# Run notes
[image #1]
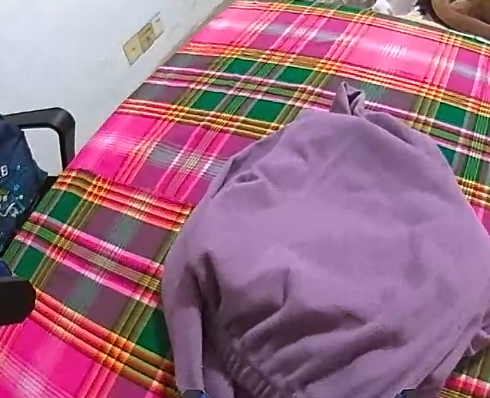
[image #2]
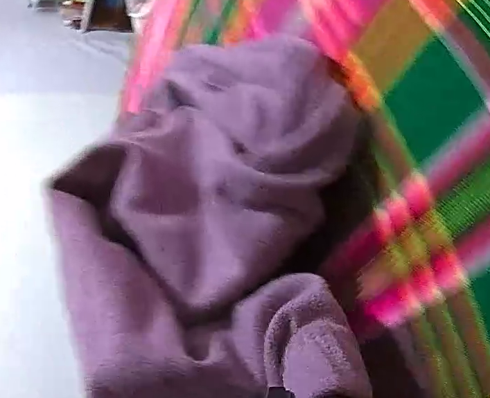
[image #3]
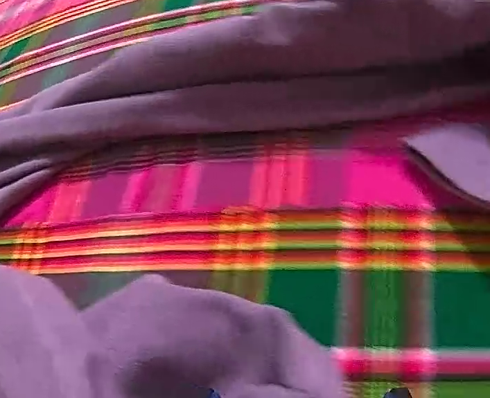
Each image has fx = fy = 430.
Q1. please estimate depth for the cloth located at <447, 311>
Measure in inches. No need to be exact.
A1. Approximately 5 inches.

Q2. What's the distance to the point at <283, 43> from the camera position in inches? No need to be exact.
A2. That's 8 inches.

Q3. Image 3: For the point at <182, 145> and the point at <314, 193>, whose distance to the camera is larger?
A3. The more distant is the point at <182, 145>.

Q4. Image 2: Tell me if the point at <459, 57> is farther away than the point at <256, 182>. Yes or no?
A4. no

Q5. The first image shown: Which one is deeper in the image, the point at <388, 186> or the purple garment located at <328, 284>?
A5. The point at <388, 186>, I'd say.

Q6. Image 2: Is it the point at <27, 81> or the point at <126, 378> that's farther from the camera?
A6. It's the point at <27, 81>.

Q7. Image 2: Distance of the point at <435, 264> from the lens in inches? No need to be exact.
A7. About 4 inches.

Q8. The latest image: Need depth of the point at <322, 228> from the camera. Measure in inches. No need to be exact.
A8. 7 inches.

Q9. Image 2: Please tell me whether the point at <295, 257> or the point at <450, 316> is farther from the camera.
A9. I think the point at <295, 257>.

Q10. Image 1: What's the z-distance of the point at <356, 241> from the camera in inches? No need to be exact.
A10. Roughly 11 inches from the viewpoint.

